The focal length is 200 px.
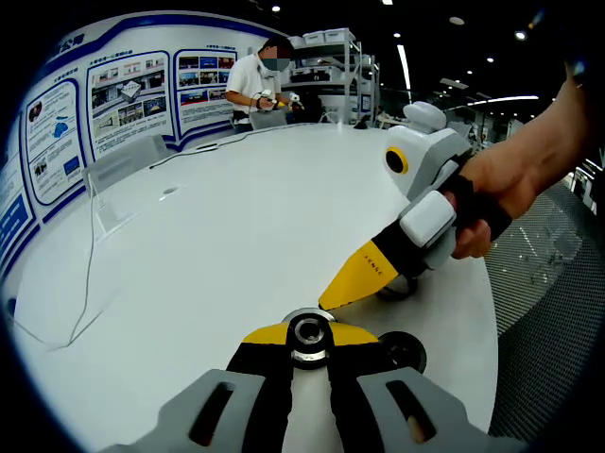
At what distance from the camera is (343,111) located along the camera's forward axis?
223.5cm

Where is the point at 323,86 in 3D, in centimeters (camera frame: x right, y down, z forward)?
(20.2, -185.6, 205.3)

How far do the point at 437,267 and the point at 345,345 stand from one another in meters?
0.079

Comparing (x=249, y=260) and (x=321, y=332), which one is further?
(x=249, y=260)

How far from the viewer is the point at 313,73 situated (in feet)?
6.268

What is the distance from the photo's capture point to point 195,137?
6.262 ft

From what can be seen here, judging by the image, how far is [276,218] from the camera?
27.1 centimetres

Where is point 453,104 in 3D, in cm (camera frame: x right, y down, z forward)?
(440.0, -387.2, 390.8)

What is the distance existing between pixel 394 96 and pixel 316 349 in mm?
6444

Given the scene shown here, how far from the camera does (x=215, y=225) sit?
25.9 cm

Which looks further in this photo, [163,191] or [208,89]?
[208,89]

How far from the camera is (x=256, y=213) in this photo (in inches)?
11.04

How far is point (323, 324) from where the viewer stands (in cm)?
11.9

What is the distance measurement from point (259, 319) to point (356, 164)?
0.444 metres

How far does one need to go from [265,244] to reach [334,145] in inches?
22.64

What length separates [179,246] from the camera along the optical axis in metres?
0.220

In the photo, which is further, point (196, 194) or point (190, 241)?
point (196, 194)
